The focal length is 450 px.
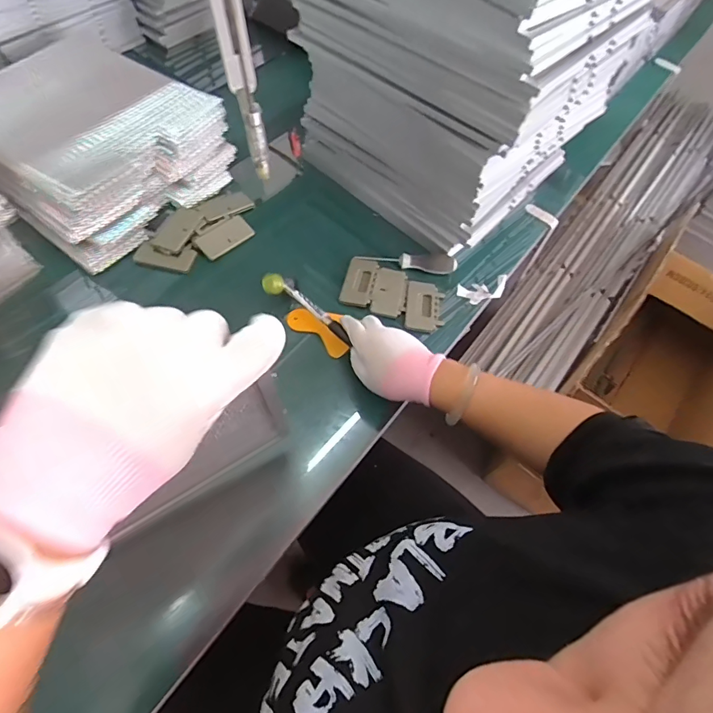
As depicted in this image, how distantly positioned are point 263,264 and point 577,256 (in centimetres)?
67.0

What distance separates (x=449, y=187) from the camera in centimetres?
62.8

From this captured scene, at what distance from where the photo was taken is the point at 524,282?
2.986ft

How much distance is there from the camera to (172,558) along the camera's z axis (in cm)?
66.1

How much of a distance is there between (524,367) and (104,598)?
29.29 inches

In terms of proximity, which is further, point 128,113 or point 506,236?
point 506,236

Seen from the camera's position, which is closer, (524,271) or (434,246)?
(434,246)

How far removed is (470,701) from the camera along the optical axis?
0.09 m

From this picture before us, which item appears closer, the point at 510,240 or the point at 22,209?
the point at 22,209

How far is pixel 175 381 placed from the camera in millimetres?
215

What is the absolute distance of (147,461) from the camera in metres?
0.21

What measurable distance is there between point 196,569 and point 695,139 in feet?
4.97

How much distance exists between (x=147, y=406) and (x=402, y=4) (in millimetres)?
501

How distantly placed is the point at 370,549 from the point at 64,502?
0.23m

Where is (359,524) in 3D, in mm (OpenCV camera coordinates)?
(4, 274, 734)

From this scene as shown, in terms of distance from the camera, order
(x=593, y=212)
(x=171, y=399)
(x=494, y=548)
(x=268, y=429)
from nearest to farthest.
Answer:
(x=171, y=399) → (x=494, y=548) → (x=268, y=429) → (x=593, y=212)

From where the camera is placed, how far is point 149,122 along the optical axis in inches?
25.98

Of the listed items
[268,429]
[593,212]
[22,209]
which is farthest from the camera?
[593,212]

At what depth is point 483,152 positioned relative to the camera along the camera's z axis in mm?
534

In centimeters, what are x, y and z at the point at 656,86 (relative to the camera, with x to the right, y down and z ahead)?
(74.0, -66.8, 111.3)

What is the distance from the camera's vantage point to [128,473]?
0.21 metres

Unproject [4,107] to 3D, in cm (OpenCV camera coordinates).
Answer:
(-51.3, -36.4, 65.3)

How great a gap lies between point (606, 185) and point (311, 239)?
0.72 meters
